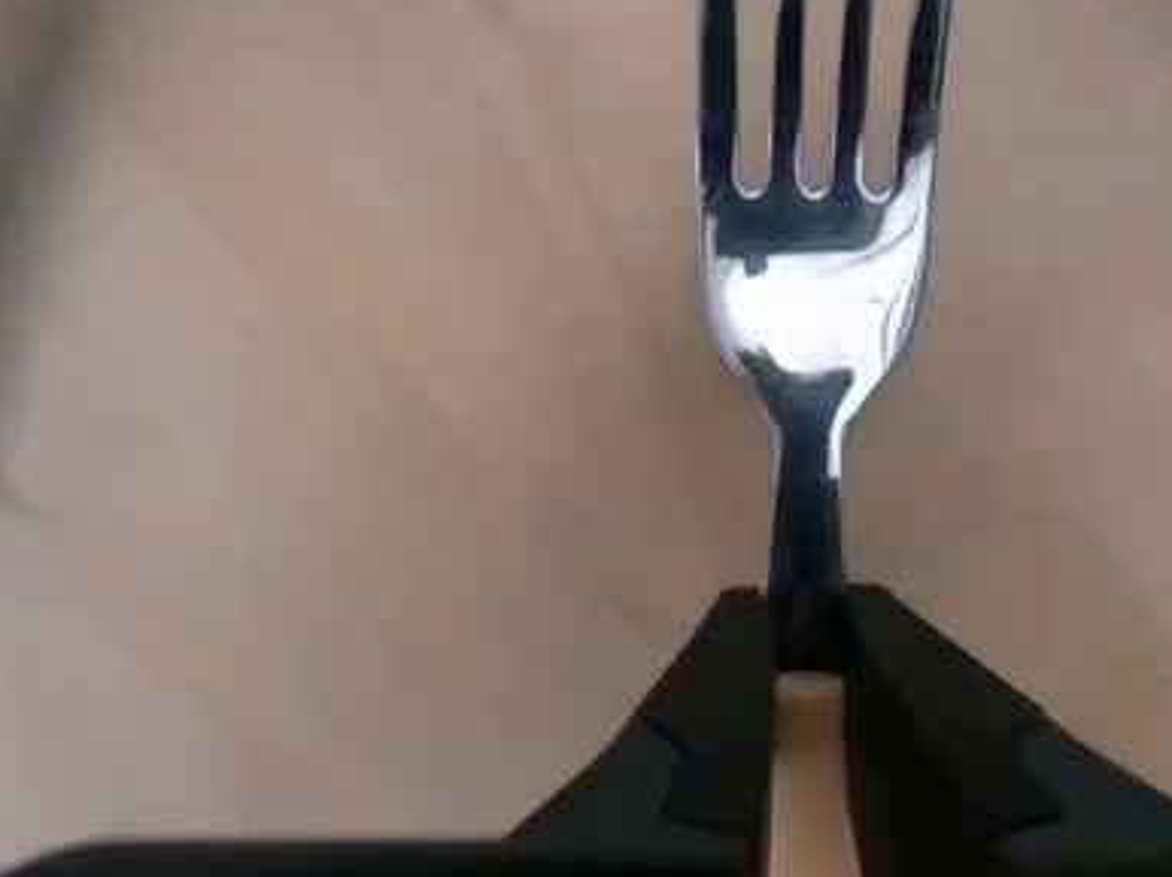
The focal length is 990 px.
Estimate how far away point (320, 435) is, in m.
0.115
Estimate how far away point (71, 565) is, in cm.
11.6
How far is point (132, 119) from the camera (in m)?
0.110
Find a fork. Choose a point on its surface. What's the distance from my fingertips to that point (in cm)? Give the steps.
Where the fingertips would meet: pixel (813, 633), depth ≈ 10.9 cm
Fork: pixel (812, 250), depth ≈ 10.6 cm
Forward = object depth − fingertip depth = 10.6 − 10.9 = -0.3 cm
Right of the fingertips ≈ 0.0 cm
Down from the fingertips ≈ -4.2 cm
Total distance = √(forward² + right² + down²) = √((-0.3)² + 0.0² + (-4.2)²) = 4.2 cm
